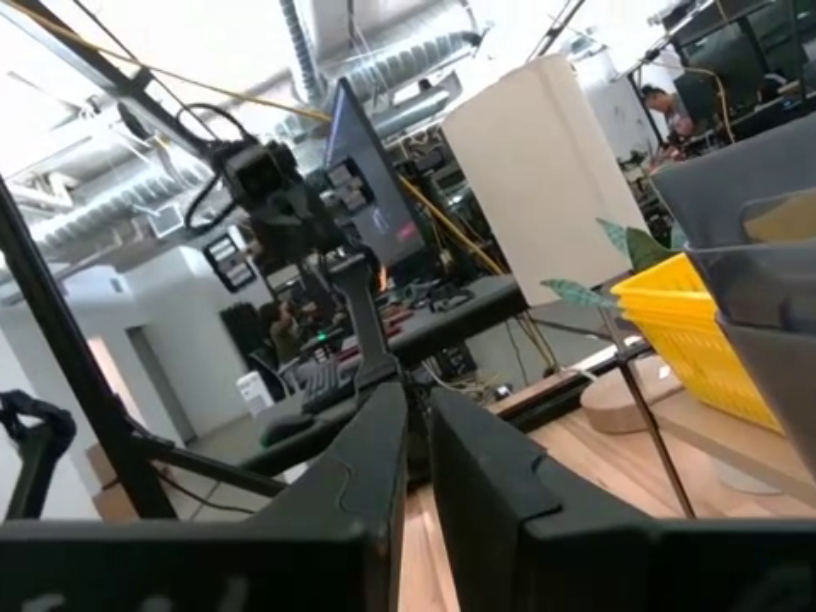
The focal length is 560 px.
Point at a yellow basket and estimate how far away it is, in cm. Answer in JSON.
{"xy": [667, 303], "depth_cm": 24.5}
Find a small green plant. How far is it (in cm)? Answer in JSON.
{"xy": [629, 238], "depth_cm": 49.1}
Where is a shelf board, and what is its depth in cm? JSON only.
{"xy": [745, 444], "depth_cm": 23.5}
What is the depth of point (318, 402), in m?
1.232
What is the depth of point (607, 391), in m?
0.669
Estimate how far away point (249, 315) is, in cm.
531.1
